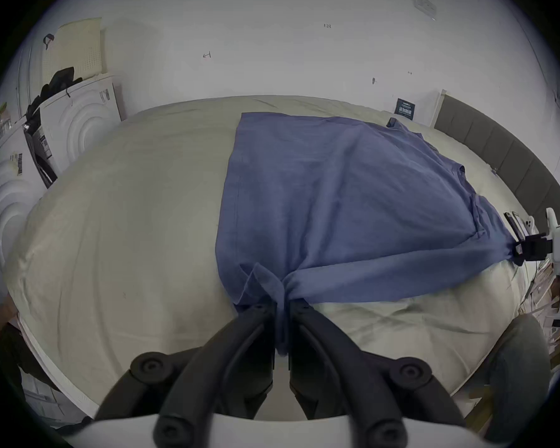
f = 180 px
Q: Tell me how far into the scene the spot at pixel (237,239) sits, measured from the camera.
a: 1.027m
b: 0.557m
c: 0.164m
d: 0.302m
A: c
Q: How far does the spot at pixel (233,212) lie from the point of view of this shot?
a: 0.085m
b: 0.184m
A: b
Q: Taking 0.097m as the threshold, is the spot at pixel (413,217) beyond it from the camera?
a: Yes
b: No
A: a
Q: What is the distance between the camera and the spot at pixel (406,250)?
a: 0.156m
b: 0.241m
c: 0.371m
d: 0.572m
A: a
